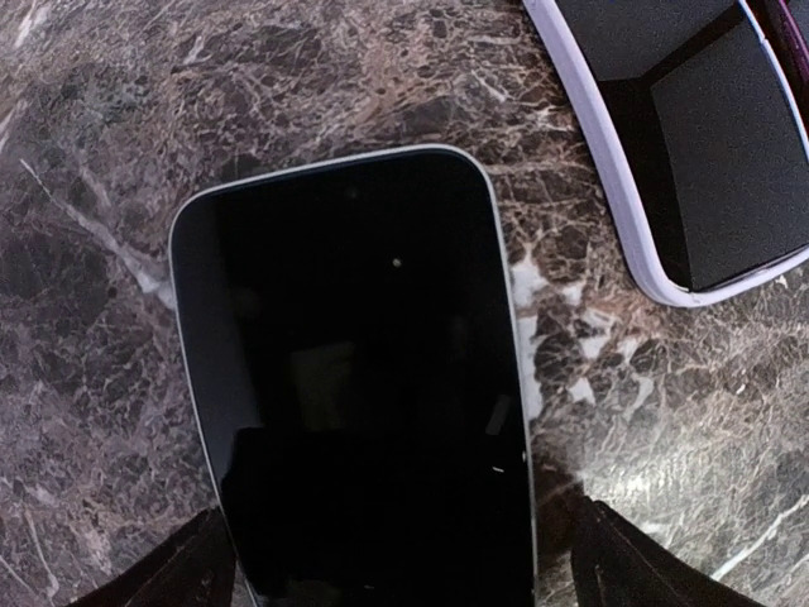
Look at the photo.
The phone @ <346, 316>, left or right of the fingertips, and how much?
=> Left 12 millimeters.
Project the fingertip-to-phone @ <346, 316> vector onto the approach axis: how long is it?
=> 15 millimeters.
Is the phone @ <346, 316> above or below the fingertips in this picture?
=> Above.
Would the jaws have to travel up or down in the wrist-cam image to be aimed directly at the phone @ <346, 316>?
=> Up.
